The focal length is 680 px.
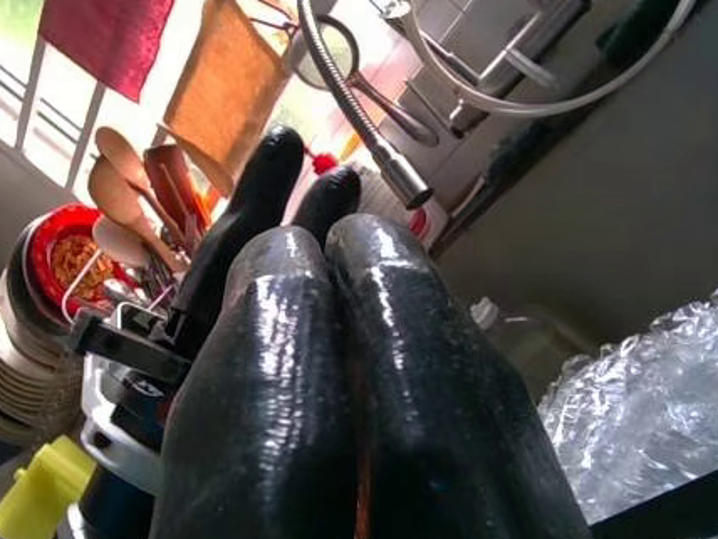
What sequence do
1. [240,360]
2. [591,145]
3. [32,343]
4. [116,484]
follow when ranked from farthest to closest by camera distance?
[32,343], [591,145], [116,484], [240,360]

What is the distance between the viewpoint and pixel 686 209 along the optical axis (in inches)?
22.79

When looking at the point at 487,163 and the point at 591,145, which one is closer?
the point at 591,145

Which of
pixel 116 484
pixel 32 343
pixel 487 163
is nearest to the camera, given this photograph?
pixel 116 484

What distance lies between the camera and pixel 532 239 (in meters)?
0.65

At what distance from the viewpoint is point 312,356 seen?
0.207 ft

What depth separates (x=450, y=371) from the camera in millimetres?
64

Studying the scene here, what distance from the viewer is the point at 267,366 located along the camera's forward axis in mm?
61

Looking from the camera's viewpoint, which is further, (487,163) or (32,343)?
(32,343)

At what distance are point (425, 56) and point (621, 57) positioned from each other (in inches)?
6.31

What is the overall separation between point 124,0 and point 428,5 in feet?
1.18

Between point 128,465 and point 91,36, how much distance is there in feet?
2.35

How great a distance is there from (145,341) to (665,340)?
158mm

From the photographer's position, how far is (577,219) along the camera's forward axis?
618 mm

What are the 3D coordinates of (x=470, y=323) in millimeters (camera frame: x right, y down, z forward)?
(12, 6, 73)

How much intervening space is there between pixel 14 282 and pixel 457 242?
0.60 metres

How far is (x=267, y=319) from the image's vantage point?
0.07 metres

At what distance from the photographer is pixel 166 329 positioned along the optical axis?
23.8cm

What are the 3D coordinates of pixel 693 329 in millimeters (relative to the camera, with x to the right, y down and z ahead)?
(83, 15, 176)

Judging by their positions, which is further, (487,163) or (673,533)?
(487,163)

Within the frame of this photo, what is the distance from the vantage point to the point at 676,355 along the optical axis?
17.5 centimetres

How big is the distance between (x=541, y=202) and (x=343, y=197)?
0.42 m

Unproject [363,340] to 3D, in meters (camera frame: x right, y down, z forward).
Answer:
(0.000, 0.007, 0.068)
